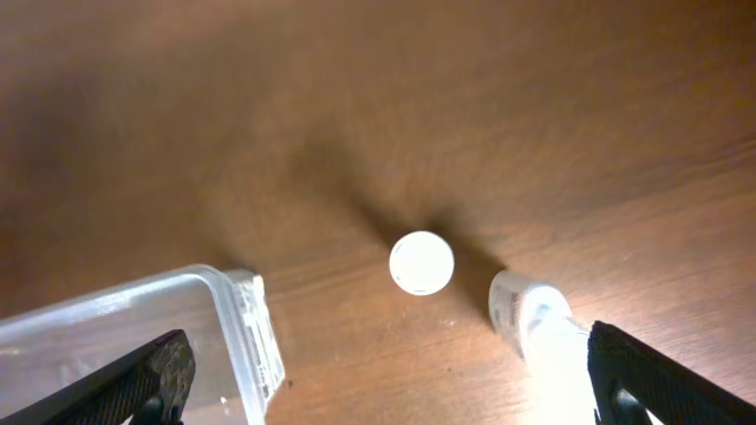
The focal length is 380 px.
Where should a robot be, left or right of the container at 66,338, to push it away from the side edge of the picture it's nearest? left
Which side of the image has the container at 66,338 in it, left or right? left
